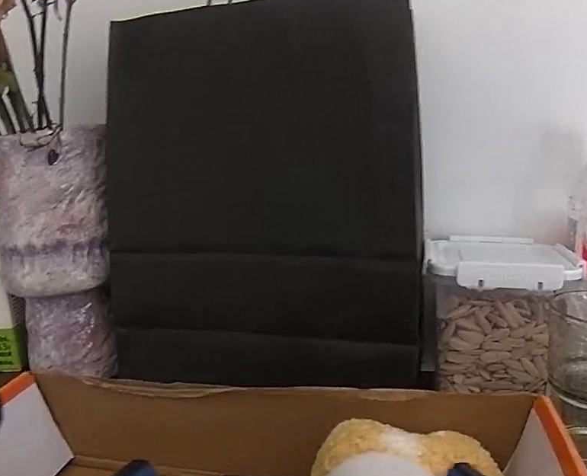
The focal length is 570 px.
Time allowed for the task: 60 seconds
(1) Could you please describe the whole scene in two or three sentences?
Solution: A large black paper bag stands against a pale wall, between a mottled pinkish-purple vase holding thin stems and a clear container with a white lid, filled with seed-like pieces. In front is an open cardboard box with orange edges. A fluffy yellow and white object is visible at the bottom of the view.
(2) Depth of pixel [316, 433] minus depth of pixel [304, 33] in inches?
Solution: Looks like -3.2 in.
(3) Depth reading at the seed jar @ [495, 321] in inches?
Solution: It's roughly 15.3 in from the lens.
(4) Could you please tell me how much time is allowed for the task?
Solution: The time allowed is 60 seconds.
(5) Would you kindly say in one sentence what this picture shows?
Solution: The picture shows an open cardboard box with a fluffy yellow and white object, in front of a black paper bag, a vase with stems and a clear lidded container.
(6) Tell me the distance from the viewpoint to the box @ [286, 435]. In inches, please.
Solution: About 12.5 in from the camera.
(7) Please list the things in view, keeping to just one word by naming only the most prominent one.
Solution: Bag
